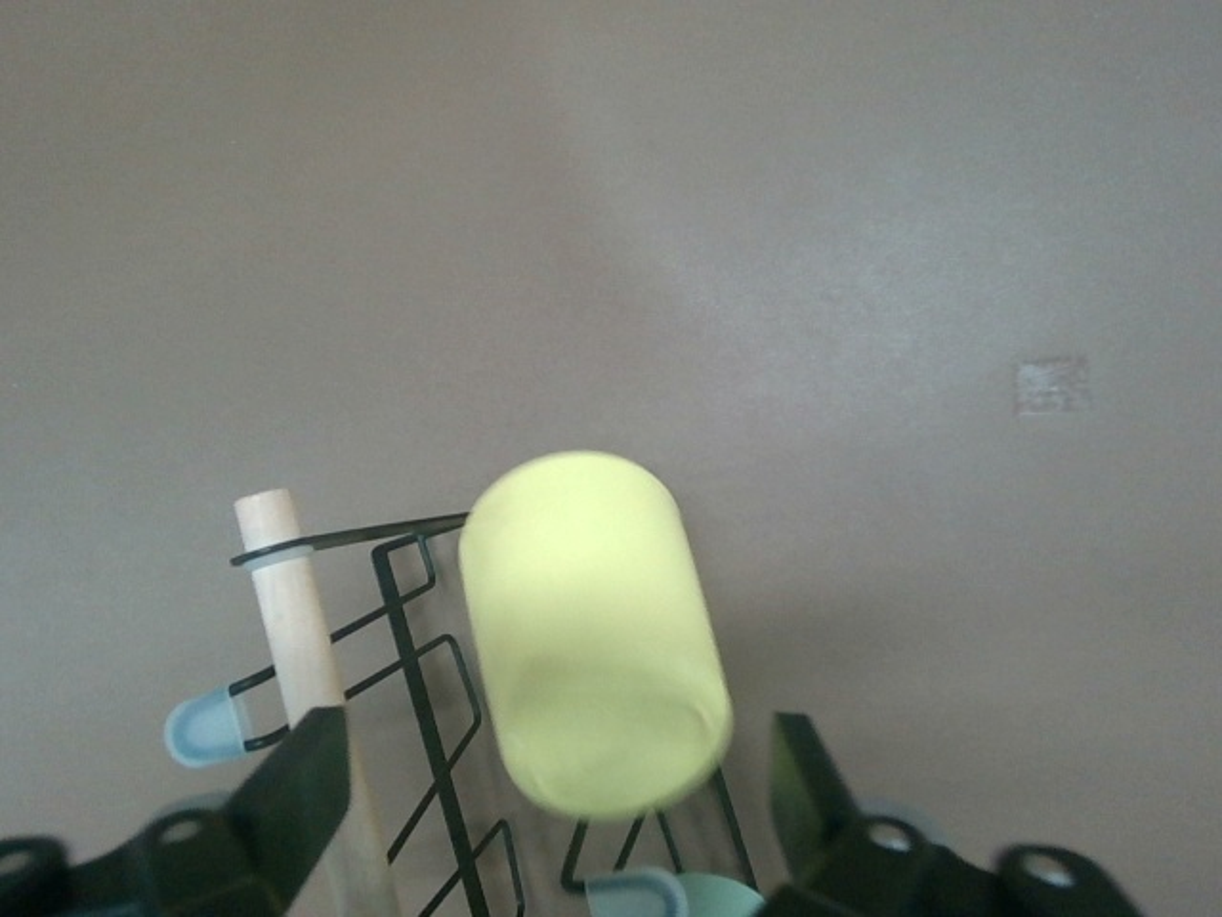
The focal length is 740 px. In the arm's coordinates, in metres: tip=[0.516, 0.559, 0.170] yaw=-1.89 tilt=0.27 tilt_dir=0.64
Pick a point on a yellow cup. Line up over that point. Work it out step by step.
Yellow cup: at (594, 631)
Spot straight below the gripper: (597, 695)
Offset right in the image ≈ -0.001 m
Offset up in the image ≈ 0.016 m
Image right, in the arm's axes = (cos(yaw), sin(yaw)) = (cos(-1.89), sin(-1.89)) = (-0.314, -0.949)
Image up, in the arm's axes = (-sin(yaw), cos(yaw)) = (0.949, -0.314)
Move = offset right × image right + offset up × image up = -0.001 × (-0.314, -0.949) + 0.016 × (0.949, -0.314) = (0.015, -0.004) m
Target = tip + move = (0.516, 0.559) + (0.015, -0.004) = (0.531, 0.555) m
Distance to move = √(0.015² + (-0.004)²) = 0.016 m
Lined up before the move (within 0.02 m)? 0.016 < 0.02, so yes
